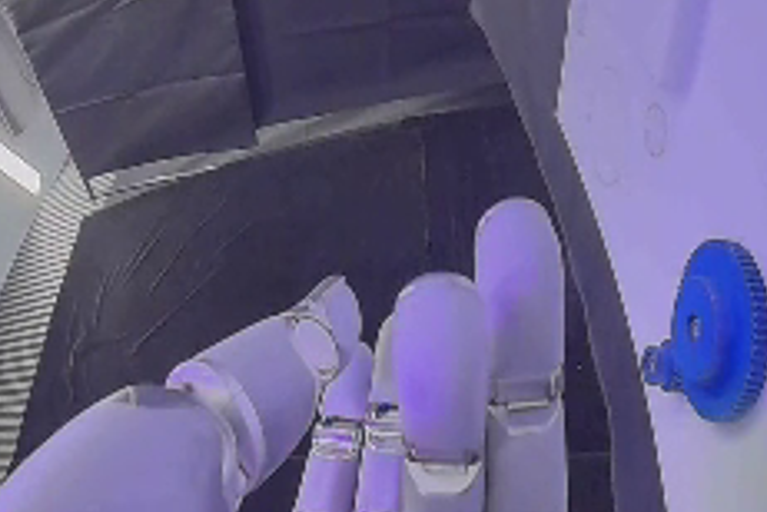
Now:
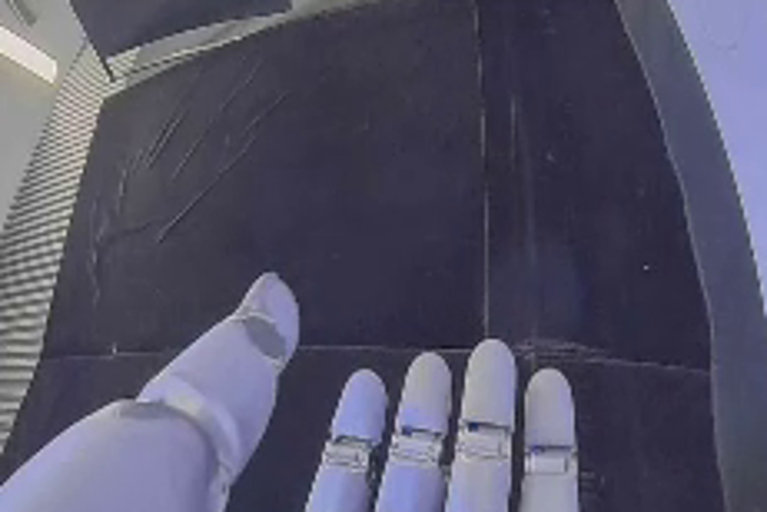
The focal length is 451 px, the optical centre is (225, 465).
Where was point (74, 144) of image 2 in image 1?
[54, 255]
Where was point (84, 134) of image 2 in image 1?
[64, 247]
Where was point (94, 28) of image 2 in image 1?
[78, 149]
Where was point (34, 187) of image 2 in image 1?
[14, 293]
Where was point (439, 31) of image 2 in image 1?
[391, 163]
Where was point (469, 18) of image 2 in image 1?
[416, 151]
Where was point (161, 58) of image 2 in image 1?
[138, 182]
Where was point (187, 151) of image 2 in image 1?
[159, 271]
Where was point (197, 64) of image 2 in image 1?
[171, 190]
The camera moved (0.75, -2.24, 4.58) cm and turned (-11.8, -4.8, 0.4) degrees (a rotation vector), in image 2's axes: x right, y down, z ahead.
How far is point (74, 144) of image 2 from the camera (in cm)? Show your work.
In image 1: (54, 255)
Lens distortion: too large to triangulate
Depth by eye: about 130.0 cm
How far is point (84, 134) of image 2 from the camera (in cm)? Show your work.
In image 1: (64, 247)
Lens distortion: too large to triangulate
Depth by eye: about 128.8 cm
